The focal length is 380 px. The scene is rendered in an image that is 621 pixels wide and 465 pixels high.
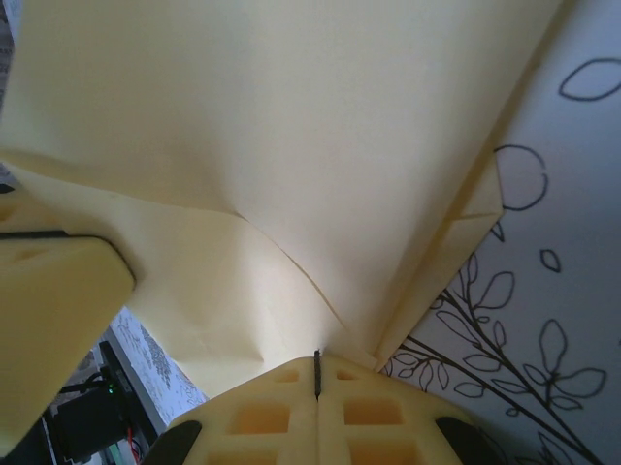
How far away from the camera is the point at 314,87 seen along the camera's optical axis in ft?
0.20

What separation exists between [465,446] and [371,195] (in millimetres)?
40

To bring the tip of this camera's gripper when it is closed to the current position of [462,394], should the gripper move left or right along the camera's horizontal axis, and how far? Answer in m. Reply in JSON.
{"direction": "right", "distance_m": 0.025}

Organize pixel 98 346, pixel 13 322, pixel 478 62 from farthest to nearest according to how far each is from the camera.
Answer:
pixel 98 346 → pixel 13 322 → pixel 478 62

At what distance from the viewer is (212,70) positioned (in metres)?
0.07

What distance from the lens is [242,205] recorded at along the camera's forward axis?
3.22 inches

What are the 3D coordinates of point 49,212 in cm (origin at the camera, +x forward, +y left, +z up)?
(8.6, 6.0, 0.4)

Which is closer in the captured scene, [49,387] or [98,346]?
[49,387]

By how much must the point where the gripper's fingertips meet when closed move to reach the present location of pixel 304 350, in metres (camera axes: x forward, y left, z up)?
(0.001, 0.003, 0.006)

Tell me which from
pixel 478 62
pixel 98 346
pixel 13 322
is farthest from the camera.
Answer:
pixel 98 346

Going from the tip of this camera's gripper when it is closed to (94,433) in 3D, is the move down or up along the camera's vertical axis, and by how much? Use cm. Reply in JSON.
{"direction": "down", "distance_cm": 17.4}

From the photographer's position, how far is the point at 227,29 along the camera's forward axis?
64 mm

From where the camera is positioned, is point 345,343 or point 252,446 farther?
point 345,343

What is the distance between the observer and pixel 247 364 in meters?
0.11

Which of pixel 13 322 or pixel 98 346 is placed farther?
pixel 98 346

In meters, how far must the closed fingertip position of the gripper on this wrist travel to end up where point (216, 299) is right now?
0.03

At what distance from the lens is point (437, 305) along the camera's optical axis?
6.5 centimetres

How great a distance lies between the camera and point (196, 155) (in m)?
0.08

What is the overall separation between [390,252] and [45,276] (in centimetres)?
6.4

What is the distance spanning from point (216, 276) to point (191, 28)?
0.182 feet

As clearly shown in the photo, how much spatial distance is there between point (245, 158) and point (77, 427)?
44.1 centimetres

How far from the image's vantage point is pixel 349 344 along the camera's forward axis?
3.21 inches

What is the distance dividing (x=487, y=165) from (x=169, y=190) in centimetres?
6.3

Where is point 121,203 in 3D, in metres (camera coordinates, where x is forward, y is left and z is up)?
(0.082, 0.042, 0.006)

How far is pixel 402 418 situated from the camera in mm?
65

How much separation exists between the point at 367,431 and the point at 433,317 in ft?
0.07

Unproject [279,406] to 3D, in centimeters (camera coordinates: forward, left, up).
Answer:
(7.0, 0.6, -3.3)
